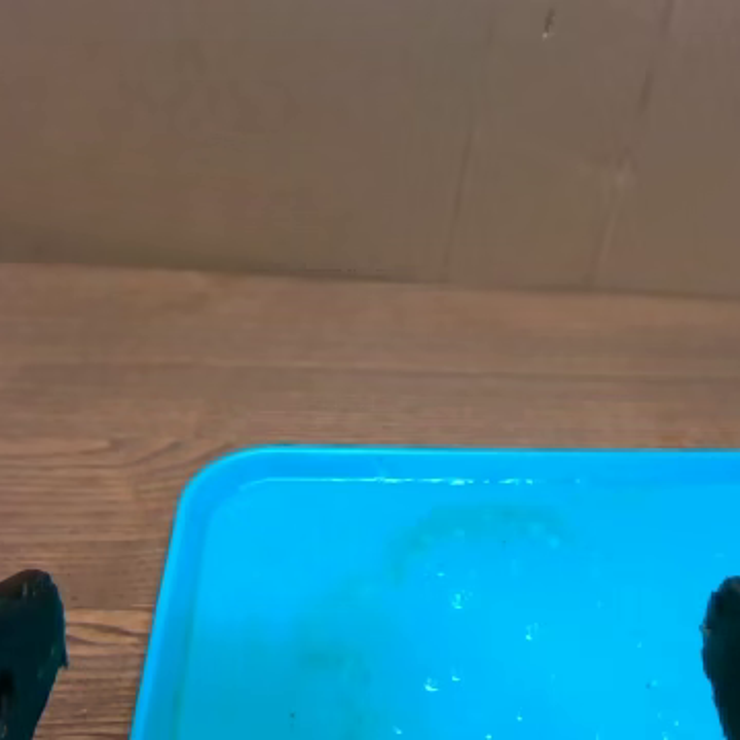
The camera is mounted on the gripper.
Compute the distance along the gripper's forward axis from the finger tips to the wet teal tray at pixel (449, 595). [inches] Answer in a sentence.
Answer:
The gripper's remaining advance to be level with the wet teal tray at pixel (449, 595) is 6.3 in.
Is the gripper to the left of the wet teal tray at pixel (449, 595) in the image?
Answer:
Yes.
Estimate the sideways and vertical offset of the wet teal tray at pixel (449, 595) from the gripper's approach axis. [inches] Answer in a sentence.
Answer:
The in-plane displacement from the gripper axis to the wet teal tray at pixel (449, 595) amounts to 1.2 in to the right and 6.1 in down.
